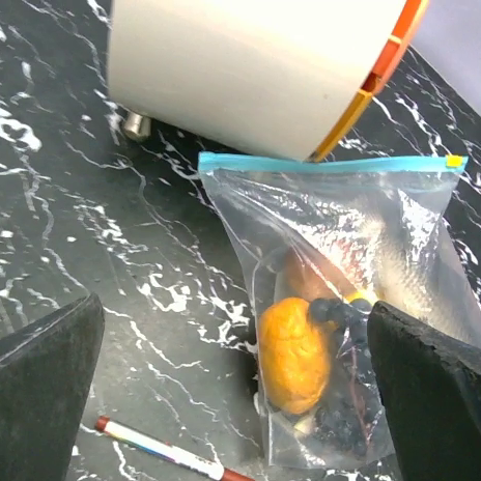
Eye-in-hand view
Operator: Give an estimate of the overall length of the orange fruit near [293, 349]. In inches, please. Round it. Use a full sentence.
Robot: The actual length of the orange fruit near [293, 349] is close to 3 inches.
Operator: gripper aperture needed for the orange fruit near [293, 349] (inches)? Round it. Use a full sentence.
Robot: Measured across, the orange fruit near [293, 349] comes to 2 inches.
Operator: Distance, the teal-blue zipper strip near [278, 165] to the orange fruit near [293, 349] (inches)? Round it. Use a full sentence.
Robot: As the crow flies, the teal-blue zipper strip near [278, 165] to the orange fruit near [293, 349] is 6 inches.
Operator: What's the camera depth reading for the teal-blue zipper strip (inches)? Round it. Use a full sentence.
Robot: The teal-blue zipper strip lies at roughly 15 inches from the camera.
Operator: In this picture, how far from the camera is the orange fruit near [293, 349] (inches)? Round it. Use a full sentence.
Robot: The depth at the orange fruit near [293, 349] is 13 inches.
